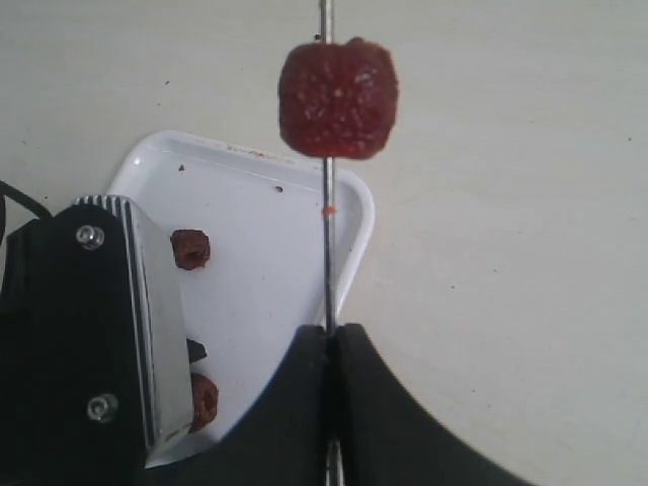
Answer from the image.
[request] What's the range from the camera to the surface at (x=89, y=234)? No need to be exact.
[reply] About 14 cm from the camera.
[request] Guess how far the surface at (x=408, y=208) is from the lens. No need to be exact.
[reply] The camera is 26 cm from the surface at (x=408, y=208).
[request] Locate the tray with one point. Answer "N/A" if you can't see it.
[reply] (x=264, y=254)
